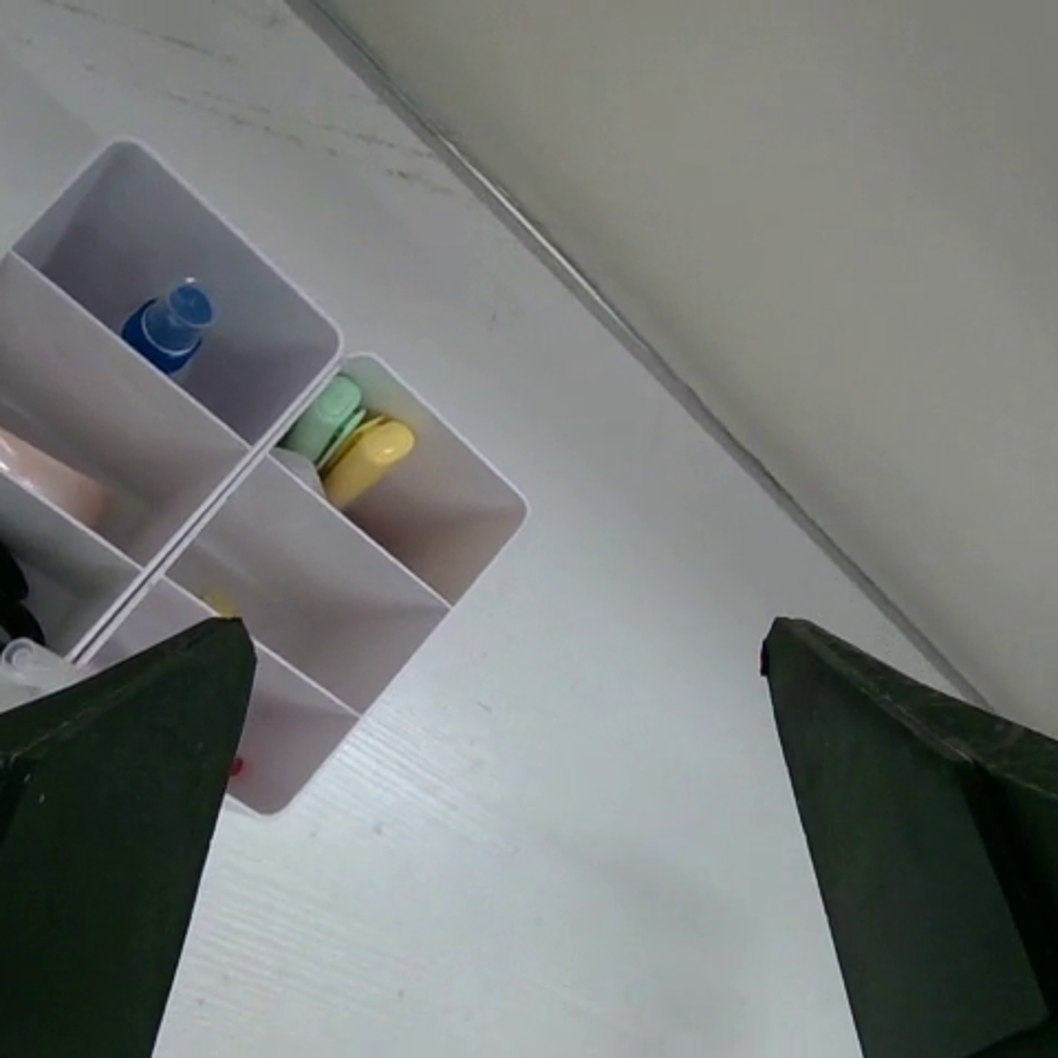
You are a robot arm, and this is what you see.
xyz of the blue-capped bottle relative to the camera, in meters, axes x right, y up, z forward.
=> (-0.123, 0.070, 0.282)
